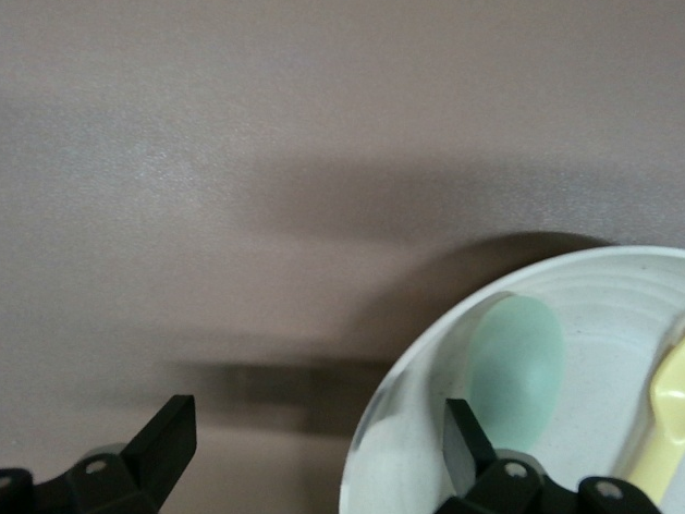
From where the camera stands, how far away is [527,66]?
15.6 cm

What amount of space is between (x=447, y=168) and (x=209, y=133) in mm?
89

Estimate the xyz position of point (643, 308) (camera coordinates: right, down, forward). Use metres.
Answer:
(0.116, 0.020, 0.161)

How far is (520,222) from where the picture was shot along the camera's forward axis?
16.4cm

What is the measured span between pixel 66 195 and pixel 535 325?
0.18 meters

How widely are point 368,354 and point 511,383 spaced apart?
56 millimetres

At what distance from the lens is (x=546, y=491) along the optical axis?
101mm

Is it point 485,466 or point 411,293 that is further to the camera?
point 411,293

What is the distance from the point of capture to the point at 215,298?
0.17 m

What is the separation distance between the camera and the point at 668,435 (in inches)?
6.54

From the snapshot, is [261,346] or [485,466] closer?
[485,466]

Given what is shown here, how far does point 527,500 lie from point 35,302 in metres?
0.18

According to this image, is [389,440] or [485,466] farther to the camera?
[389,440]

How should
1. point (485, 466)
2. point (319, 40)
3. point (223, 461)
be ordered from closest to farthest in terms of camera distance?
1. point (485, 466)
2. point (319, 40)
3. point (223, 461)

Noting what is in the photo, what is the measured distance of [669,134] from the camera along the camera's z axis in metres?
0.16

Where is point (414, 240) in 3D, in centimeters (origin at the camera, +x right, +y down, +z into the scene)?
(2.8, -0.7, 16.4)

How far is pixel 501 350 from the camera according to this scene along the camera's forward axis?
15.9cm

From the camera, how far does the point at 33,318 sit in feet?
0.54

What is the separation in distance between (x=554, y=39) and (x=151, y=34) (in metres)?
0.14

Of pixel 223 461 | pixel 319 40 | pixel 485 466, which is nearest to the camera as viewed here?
pixel 485 466

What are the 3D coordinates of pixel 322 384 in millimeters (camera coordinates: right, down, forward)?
(-8, 52, 172)

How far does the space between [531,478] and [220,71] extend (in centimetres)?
15.9

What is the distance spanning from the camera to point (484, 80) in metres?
0.16
